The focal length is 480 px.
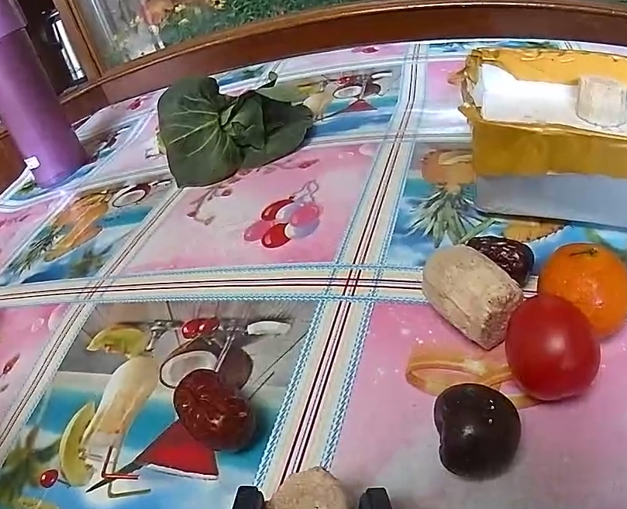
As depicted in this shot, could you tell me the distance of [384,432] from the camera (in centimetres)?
13.5

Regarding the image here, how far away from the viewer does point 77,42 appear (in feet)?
4.12

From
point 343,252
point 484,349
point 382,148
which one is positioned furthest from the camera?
point 382,148

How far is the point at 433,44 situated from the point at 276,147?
0.706 ft

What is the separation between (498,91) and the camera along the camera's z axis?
0.32 m

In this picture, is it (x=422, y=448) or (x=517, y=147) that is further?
(x=517, y=147)

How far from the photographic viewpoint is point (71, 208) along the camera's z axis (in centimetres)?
36.5

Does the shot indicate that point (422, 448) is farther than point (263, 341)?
No

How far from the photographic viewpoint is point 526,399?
133mm

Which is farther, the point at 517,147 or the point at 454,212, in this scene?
the point at 454,212

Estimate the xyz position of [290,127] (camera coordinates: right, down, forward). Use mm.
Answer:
(-16, -92, 333)

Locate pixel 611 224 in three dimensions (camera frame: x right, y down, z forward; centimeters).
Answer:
(13.4, -2.2, 18.6)

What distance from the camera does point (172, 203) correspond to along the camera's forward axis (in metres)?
0.31

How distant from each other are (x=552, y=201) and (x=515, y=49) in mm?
184

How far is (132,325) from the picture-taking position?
208mm

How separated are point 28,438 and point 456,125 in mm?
303

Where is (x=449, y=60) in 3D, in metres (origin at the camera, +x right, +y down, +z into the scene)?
(0.117, -0.179, 0.388)

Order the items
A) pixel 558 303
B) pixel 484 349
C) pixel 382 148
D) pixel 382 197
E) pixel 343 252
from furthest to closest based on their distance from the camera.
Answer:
pixel 382 148
pixel 382 197
pixel 343 252
pixel 484 349
pixel 558 303

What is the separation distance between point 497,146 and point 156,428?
0.17 m

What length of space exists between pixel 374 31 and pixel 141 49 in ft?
2.26

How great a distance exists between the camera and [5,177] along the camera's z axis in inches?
56.87

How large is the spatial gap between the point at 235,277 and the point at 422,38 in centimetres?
103.4

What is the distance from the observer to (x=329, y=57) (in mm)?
450
